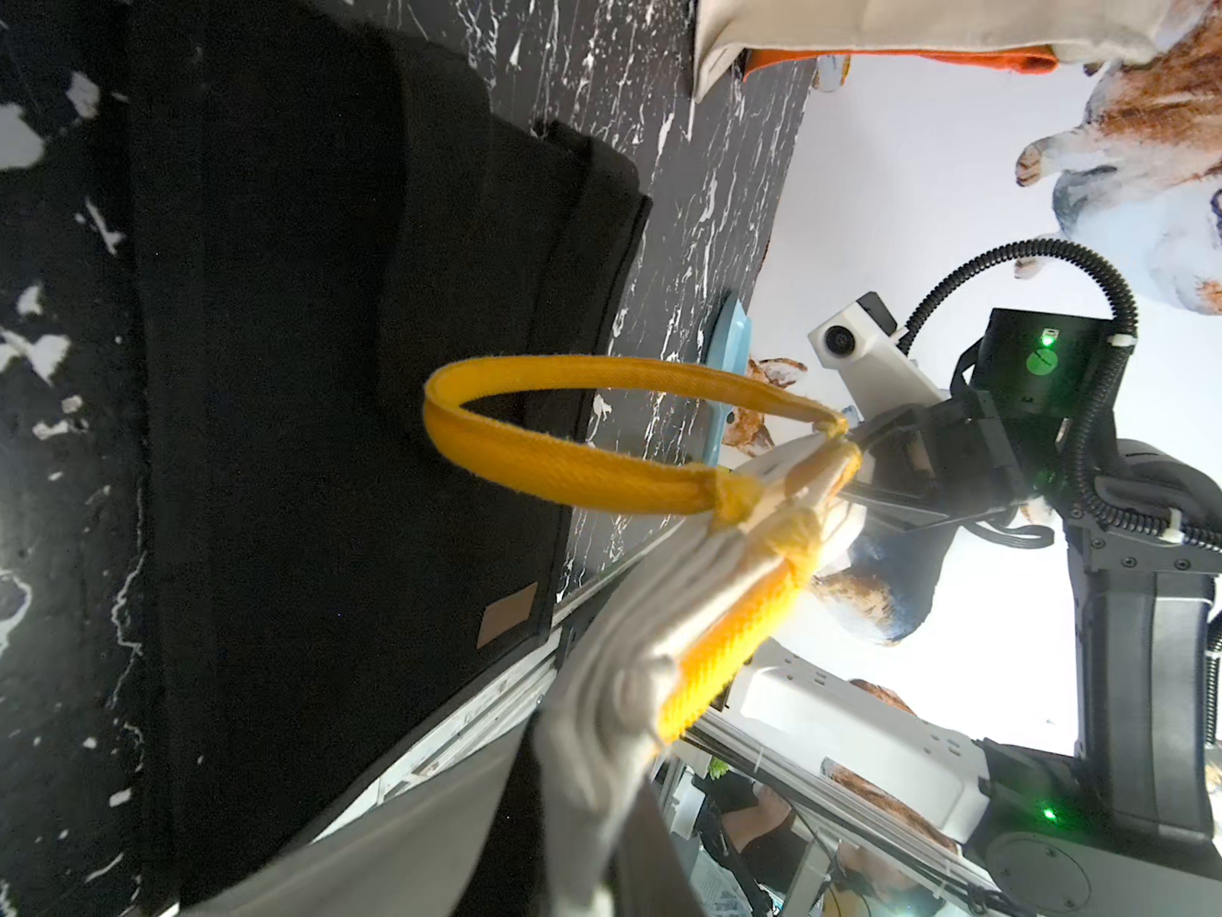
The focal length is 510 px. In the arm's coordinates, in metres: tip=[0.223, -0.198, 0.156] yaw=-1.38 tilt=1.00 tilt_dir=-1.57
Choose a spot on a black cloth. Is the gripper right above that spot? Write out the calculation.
Black cloth: at (368, 237)
Where the gripper would land: (198, 469)
Gap right in the image: about 0.070 m
Gap up in the image: about 0.050 m
Image right, in the arm's axes = (cos(yaw), sin(yaw)) = (cos(-1.38), sin(-1.38)) = (0.190, -0.982)
Image up, in the arm's axes = (-sin(yaw), cos(yaw)) = (0.982, 0.190)
Move = gap right * image right + gap up * image up = 0.070 * (0.190, -0.982) + 0.050 * (0.982, 0.190) = (0.062, -0.059) m
Target = tip + move = (0.223, -0.198) + (0.062, -0.059) = (0.285, -0.257) m
Length of the move = sqrt(0.062^2 + (-0.059)^2) = 0.086 m
Lined up (within 0.02 m)? 0.086 >= 0.02, so no
